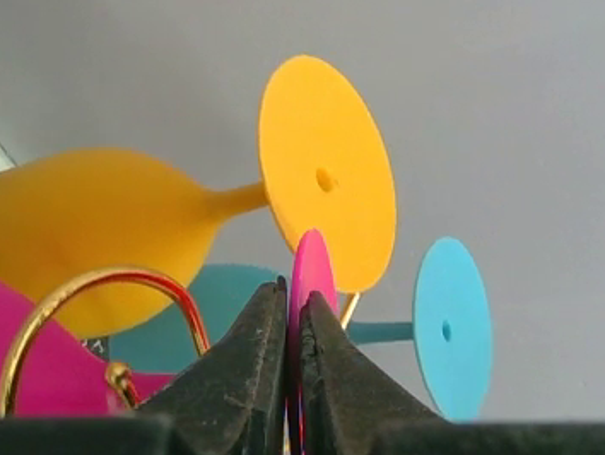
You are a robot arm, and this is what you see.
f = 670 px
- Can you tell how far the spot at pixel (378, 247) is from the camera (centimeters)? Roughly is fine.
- Approximately 22 cm.
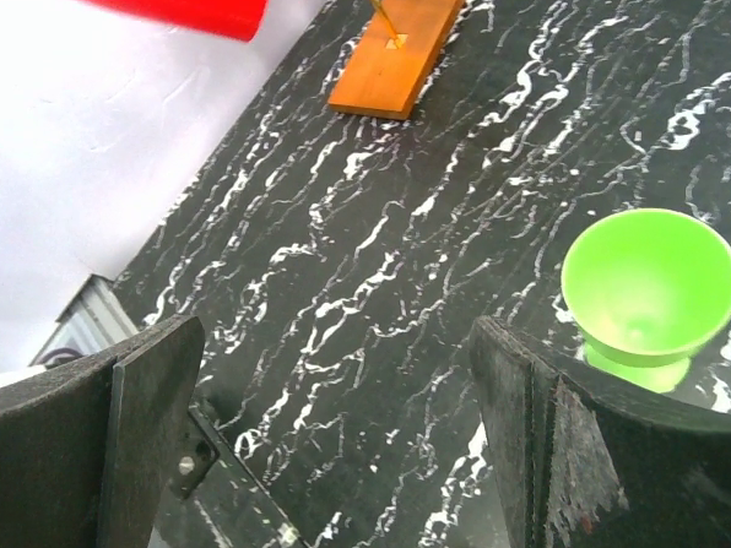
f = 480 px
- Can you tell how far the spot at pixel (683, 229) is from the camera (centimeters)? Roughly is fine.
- Approximately 26 cm.
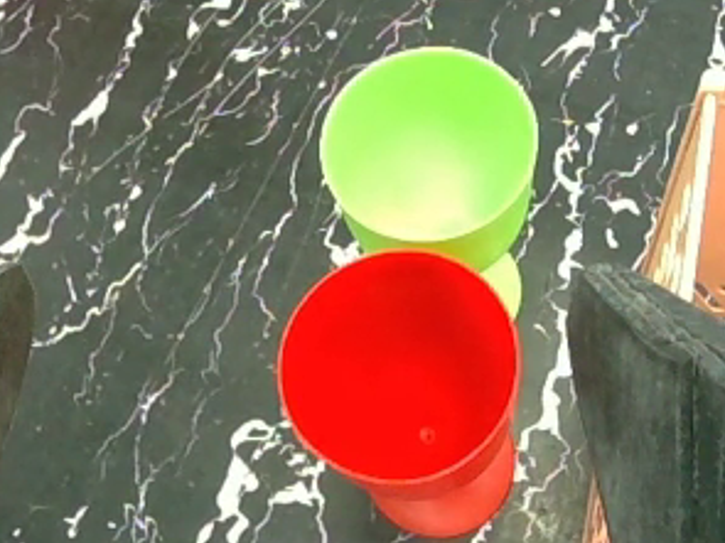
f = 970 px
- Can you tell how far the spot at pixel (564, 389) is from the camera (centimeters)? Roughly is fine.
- Approximately 49 cm.
